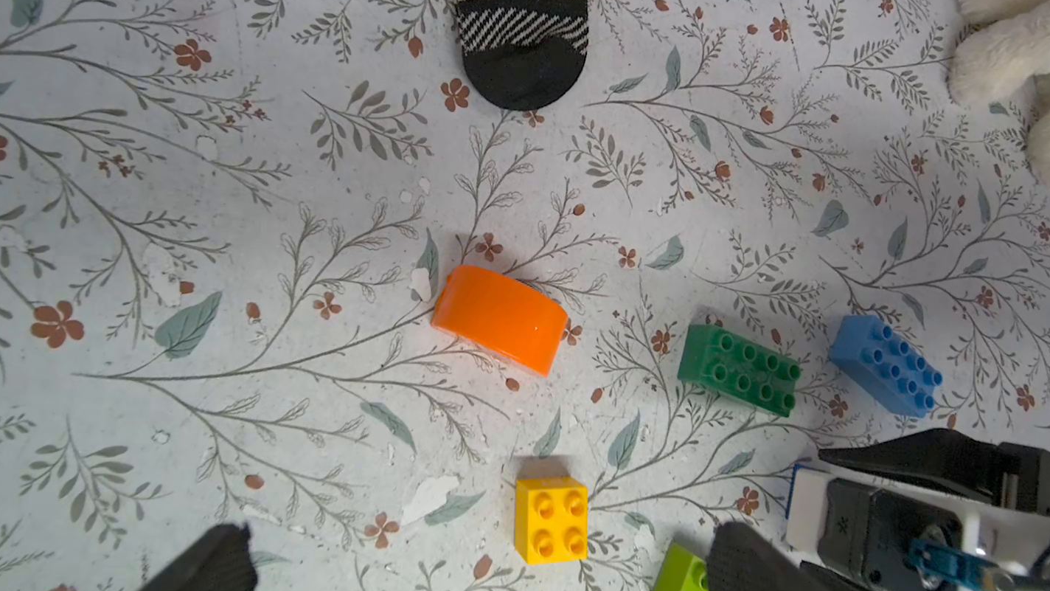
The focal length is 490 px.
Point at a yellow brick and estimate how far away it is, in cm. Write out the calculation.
Location: (549, 536)
Endpoints: (515, 521), (587, 521)
Size in pixels = 587 − 515 = 72 px
Real size ≈ 3.5 cm
Distance from the camera = focal length × real size ÷ size in pixels = 490 × 3.5 ÷ 72 = 23.8 cm
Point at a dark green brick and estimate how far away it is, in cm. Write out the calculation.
Location: (731, 364)
Endpoints: (684, 347), (794, 388)
Size in pixels = √((794 − 684)² + (388 − 347)²) = 117 px
Real size ≈ 6.8 cm
Distance from the camera = focal length × real size ÷ size in pixels = 490 × 6.8 ÷ 117 = 28.5 cm
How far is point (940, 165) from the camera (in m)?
0.36
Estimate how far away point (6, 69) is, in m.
0.21
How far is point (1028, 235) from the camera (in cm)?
38.2
